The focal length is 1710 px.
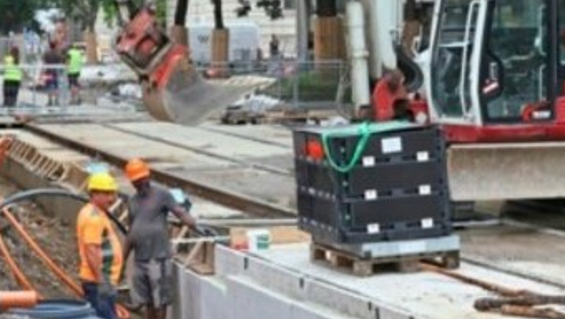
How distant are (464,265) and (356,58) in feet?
18.9

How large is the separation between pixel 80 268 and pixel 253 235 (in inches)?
65.1

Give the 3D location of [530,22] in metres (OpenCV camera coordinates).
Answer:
(2.49, -1.37, 17.00)

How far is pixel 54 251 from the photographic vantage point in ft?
61.4

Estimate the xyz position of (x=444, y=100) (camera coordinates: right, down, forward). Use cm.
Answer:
(165, -60, 1737)

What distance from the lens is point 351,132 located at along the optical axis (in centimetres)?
1332

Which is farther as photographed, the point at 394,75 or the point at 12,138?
the point at 12,138

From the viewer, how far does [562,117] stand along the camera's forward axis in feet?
55.6

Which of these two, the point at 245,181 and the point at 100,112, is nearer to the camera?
the point at 245,181

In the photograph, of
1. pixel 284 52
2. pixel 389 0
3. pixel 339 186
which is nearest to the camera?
pixel 339 186

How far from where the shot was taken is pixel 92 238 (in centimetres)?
1501

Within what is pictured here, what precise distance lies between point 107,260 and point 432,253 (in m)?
3.56

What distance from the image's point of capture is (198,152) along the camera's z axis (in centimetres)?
2829

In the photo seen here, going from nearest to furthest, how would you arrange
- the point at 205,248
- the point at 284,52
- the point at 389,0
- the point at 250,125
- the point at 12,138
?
the point at 205,248 → the point at 389,0 → the point at 12,138 → the point at 250,125 → the point at 284,52

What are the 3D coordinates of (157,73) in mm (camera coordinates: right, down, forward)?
(-1334, -912, 18242)

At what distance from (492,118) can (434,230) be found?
355 cm

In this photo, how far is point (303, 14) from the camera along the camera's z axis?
6545 cm

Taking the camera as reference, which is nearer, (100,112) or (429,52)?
(429,52)

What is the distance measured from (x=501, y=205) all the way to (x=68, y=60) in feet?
97.0

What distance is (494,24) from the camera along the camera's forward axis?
16.9 m

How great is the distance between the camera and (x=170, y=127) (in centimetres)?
3500

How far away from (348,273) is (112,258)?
9.47ft

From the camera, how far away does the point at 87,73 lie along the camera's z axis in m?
66.3
